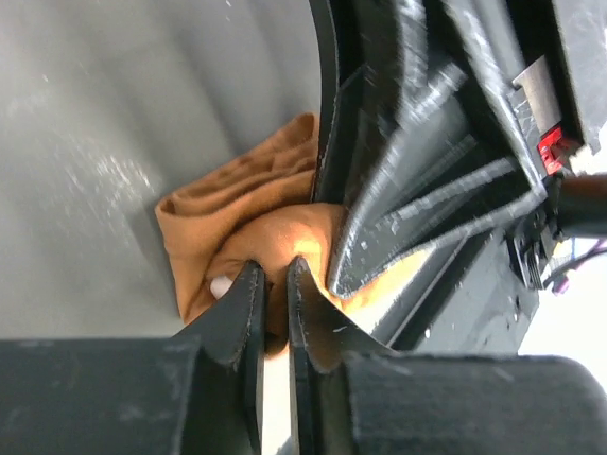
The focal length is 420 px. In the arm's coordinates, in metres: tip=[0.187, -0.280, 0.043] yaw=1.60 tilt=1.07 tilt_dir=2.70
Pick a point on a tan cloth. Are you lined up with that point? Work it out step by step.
Tan cloth: at (248, 211)
Where the gripper would land if it went straight down: (225, 262)
Gap right in the picture ~ -0.003 m
Gap up in the picture ~ 0.020 m
Picture right, in the arm's axes = (cos(yaw), sin(yaw)) = (cos(1.60), sin(1.60)) = (-0.029, 1.000)
Picture up, in the arm's axes = (-sin(yaw), cos(yaw)) = (-1.000, -0.029)
Move = gap right * picture right + gap up * picture up = -0.003 * (-0.029, 1.000) + 0.020 * (-1.000, -0.029) = (-0.020, -0.004) m
Goal = tip + move = (0.187, -0.280) + (-0.020, -0.004) = (0.167, -0.284) m
Distance to move = sqrt((-0.020)**2 + (-0.004)**2) = 0.02040 m
Lined up (within 0.02 m)? 0.02040 >= 0.02, so no
